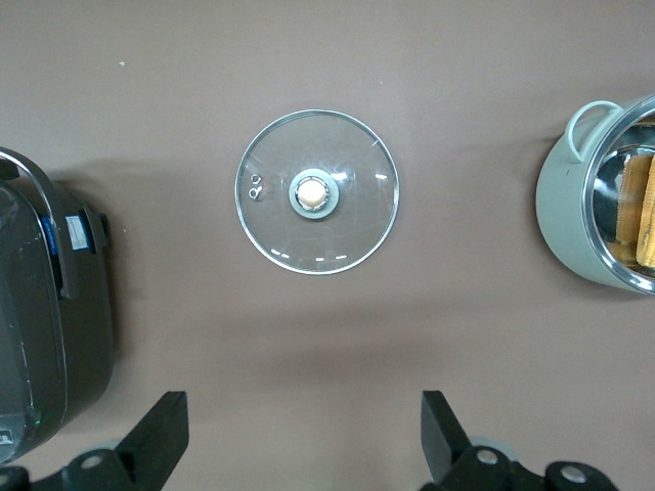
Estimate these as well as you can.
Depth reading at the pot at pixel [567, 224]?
485 mm
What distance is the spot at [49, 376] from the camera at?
452 mm
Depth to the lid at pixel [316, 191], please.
528 mm
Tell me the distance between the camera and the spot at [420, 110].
569 mm
